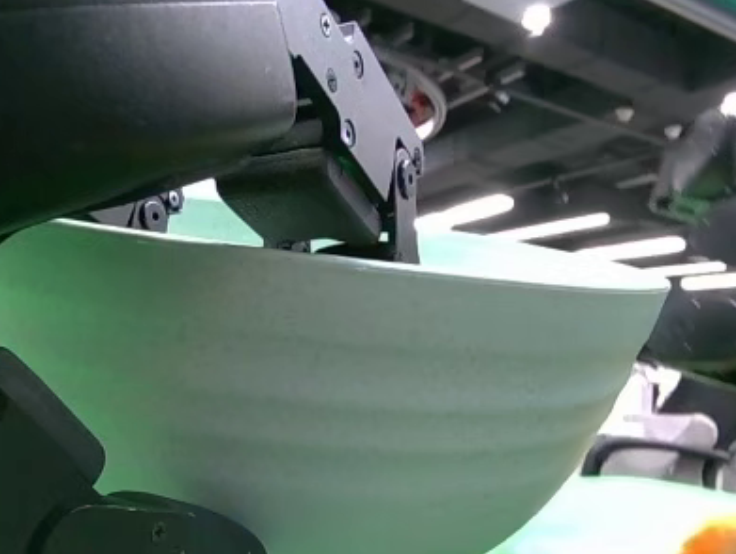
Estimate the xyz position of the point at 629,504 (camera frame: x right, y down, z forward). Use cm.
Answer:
(23.2, 20.2, 66.1)

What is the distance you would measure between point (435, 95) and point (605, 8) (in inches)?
43.99

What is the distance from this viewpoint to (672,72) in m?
3.979

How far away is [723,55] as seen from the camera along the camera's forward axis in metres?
3.892

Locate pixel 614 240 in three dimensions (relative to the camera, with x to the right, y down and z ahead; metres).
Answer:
(1.787, -0.257, 5.577)

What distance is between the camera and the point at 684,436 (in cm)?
177.8

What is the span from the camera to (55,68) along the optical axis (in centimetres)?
8.3

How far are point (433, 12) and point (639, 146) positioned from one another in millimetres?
1802

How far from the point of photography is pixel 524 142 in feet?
15.685

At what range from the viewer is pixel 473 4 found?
3.583m

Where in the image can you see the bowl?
(341, 398)

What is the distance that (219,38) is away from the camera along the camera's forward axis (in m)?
0.099

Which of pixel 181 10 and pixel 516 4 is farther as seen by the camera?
pixel 516 4

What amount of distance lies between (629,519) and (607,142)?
447.8 cm

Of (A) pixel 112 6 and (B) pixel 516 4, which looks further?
(B) pixel 516 4

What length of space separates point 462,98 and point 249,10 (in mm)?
4614

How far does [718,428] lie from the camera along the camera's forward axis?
6.023ft
